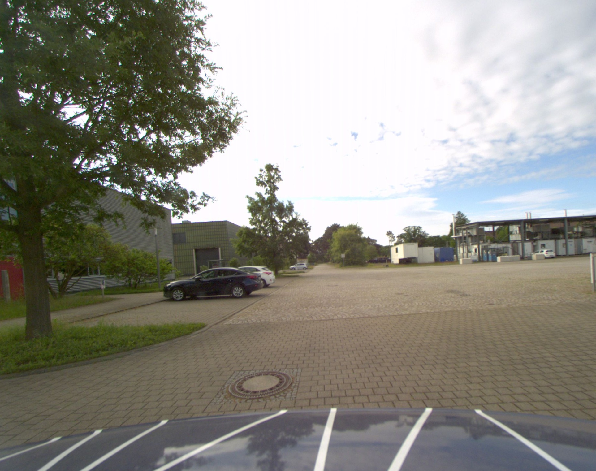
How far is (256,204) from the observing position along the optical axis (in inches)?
1319

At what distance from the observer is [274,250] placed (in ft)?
109

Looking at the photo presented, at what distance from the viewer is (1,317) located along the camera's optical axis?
10.8m

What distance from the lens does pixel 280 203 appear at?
32873 millimetres

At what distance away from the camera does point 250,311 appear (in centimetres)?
1021

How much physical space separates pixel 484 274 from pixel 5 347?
23369mm

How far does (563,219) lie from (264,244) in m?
51.4

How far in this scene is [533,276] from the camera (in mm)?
15575

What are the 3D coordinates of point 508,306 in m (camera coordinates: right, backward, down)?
(6.28, -7.45, 2.06)

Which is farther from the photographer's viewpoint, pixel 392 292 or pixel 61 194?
pixel 392 292

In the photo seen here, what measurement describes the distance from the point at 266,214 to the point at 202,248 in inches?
1149

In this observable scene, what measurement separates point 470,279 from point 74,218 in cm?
1908

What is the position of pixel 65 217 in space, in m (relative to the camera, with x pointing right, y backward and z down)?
(-5.05, -7.04, -0.35)

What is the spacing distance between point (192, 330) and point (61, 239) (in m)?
3.17

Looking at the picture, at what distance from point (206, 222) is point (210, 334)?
51.9m

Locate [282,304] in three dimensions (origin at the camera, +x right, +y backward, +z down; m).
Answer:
(-0.55, -11.25, 2.78)

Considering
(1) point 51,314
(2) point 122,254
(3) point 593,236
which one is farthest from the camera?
(3) point 593,236

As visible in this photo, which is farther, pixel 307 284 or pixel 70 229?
pixel 307 284

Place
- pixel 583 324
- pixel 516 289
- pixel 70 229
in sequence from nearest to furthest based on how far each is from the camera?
pixel 583 324 < pixel 70 229 < pixel 516 289

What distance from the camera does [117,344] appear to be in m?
5.97

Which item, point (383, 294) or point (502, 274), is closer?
point (383, 294)

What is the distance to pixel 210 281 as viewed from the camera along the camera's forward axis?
13.3 meters

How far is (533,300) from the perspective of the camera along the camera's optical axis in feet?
26.2
